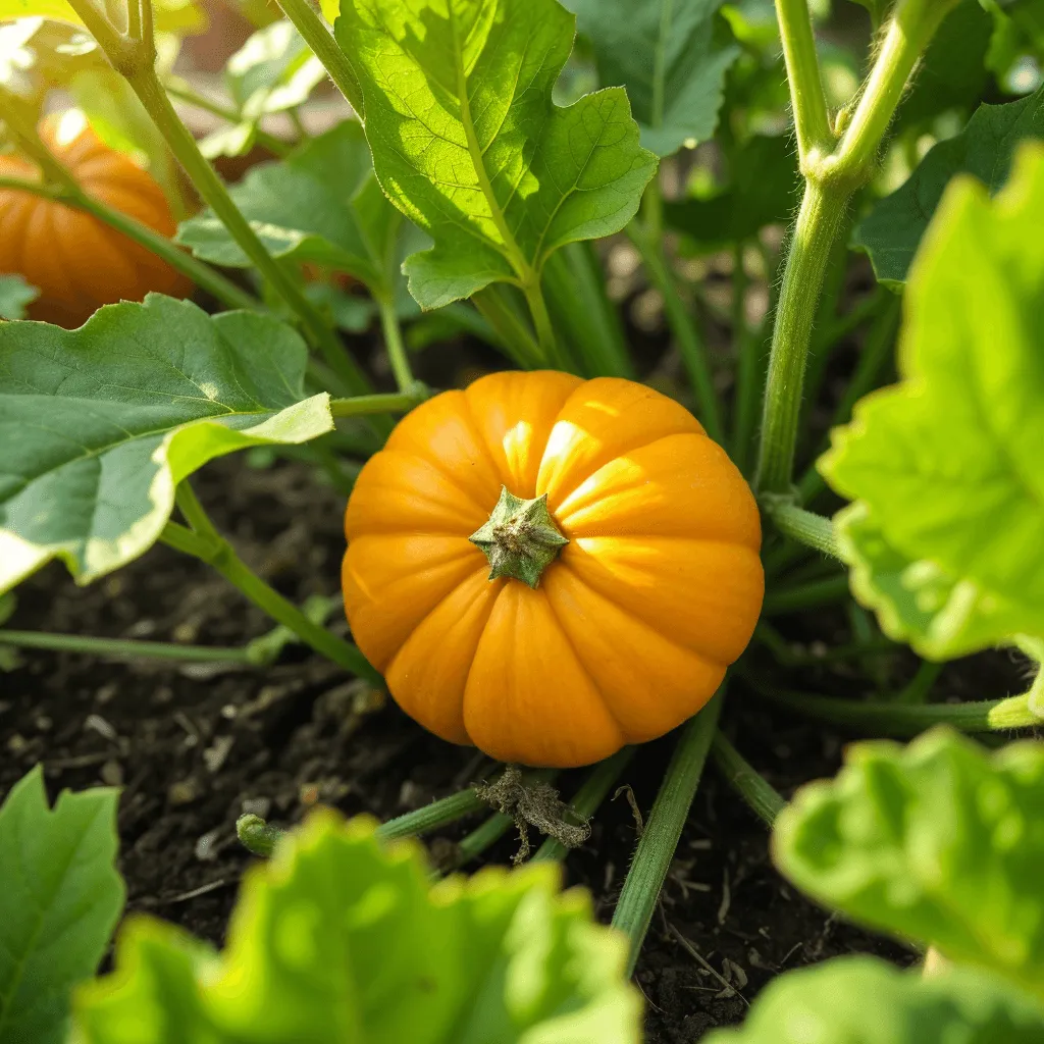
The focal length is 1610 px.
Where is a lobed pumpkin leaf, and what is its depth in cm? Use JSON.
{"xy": [311, 212], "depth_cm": 65.1}
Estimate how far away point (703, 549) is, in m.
0.528
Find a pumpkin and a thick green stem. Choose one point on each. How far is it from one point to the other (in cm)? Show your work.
Pumpkin: pixel (553, 566), depth: about 53.6 cm
Thick green stem: pixel (244, 226), depth: about 58.5 cm
Difference in the image plane: about 16.5 cm
Depth difference = 58.5 - 53.6 = 4.9 cm
Distance = sqrt(difference in the image plane^2 + depth difference^2) = sqrt(16.5^2 + 4.9^2) = 17.2 cm
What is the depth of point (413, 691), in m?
0.554
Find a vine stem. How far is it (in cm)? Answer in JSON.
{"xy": [665, 828], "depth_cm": 52.7}
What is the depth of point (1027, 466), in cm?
39.3
